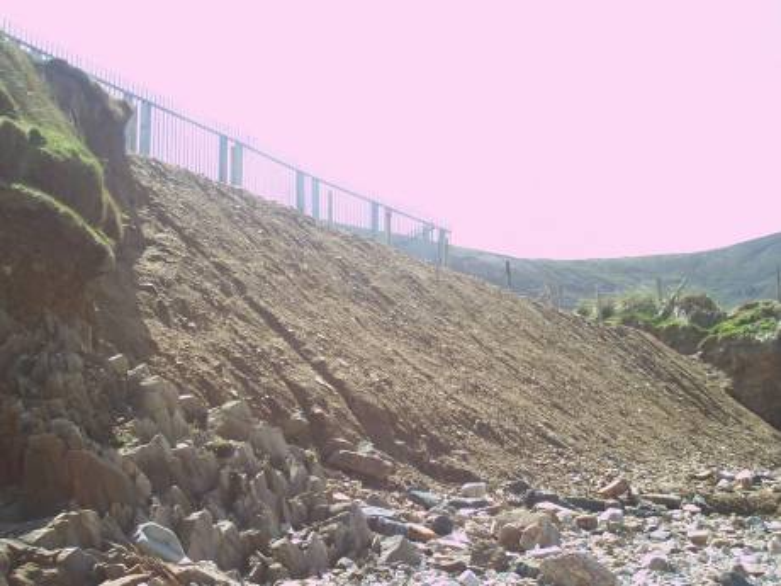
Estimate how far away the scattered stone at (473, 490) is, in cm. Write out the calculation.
Edges: (459, 491), (487, 491)
Real size: about 30.6 cm
Apparent size = 487 - 459 = 28 px
Focal length: about 930 px
Depth = focal length * real size / apparent size = 930 * 30.6 / 28 = 1016.4 cm
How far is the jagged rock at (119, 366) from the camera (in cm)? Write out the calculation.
Edges: (105, 365), (130, 365)
Real size: about 20.0 cm
Apparent size = 130 - 105 = 25 px
Depth = focal length * real size / apparent size = 930 * 20.0 / 25 = 744.0 cm
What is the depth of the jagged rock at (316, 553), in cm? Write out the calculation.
Edges: (312, 531), (319, 574)
Real size: about 30.9 cm
Apparent size = sqrt((319 - 312)^2 + (574 - 531)^2) = 44 px
Depth = focal length * real size / apparent size = 930 * 30.9 / 44 = 653.1 cm
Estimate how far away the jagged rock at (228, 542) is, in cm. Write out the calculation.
Edges: (228, 520), (232, 569)
Real size: about 33.7 cm
Apparent size = sqrt((232 - 228)^2 + (569 - 520)^2) = 49 px
Depth = focal length * real size / apparent size = 930 * 33.7 / 49 = 639.6 cm
